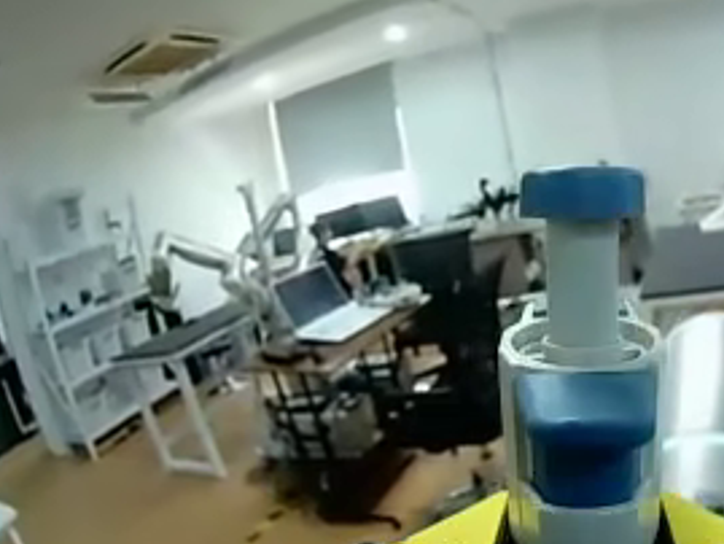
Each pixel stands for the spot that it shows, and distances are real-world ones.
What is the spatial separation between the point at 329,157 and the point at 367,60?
3.912 feet

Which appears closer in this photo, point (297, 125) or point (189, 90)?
point (189, 90)

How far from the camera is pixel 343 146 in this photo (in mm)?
6033

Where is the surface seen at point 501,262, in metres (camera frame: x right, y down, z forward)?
(0.502, -0.034, 2.010)

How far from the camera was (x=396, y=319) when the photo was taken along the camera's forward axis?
234.1 cm

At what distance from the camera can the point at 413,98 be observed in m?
5.536

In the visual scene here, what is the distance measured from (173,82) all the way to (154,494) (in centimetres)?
337.4

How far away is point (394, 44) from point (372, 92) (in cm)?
86.1

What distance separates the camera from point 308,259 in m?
3.287

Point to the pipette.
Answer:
[582, 391]

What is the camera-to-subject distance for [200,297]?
17.721ft

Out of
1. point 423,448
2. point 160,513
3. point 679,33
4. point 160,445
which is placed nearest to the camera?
point 423,448

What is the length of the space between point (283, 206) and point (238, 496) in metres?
1.738

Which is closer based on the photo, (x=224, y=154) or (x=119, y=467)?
(x=119, y=467)

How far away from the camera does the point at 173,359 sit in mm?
2924

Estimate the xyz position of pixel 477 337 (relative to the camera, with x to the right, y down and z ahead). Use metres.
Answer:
(0.410, 0.236, 2.001)

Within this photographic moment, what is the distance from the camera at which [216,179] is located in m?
6.016

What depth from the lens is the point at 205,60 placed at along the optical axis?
4331 mm
